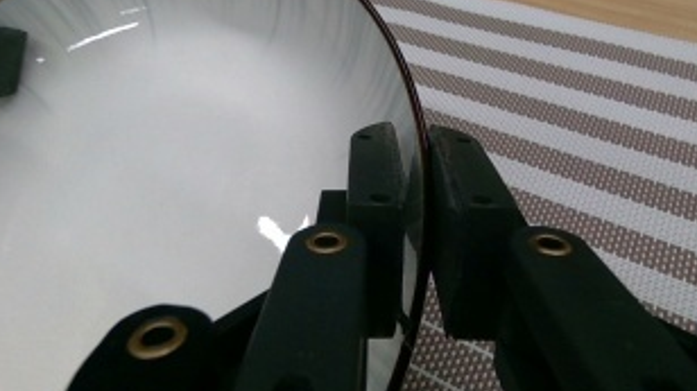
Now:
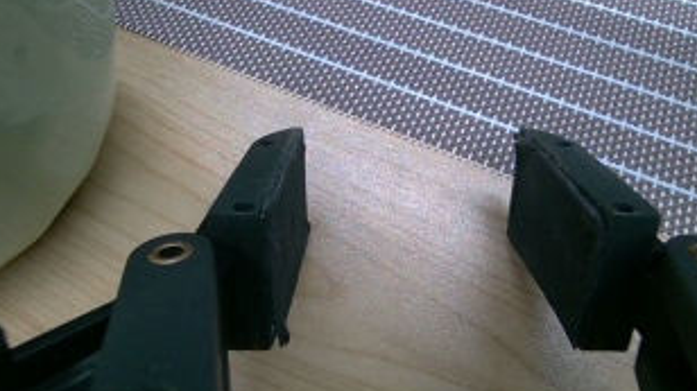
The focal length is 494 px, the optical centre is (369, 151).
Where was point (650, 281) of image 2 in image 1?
on the gripper
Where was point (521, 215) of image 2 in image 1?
on the gripper
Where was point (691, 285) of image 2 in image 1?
on the gripper
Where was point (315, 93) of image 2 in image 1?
out of view
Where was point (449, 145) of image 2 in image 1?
out of view
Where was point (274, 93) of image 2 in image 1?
out of view
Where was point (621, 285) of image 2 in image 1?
on the gripper
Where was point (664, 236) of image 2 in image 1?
on the gripper
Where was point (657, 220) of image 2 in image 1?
on the gripper
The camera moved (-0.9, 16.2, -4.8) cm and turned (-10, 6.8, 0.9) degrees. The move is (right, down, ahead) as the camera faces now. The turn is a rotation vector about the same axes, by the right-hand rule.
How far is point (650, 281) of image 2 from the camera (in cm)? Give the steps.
Match in image 1: it moves with the camera, so can't triangulate
Estimated depth ≈ 6.8 cm
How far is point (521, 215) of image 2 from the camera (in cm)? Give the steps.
Match in image 1: it moves with the camera, so can't triangulate
Estimated depth ≈ 9.4 cm
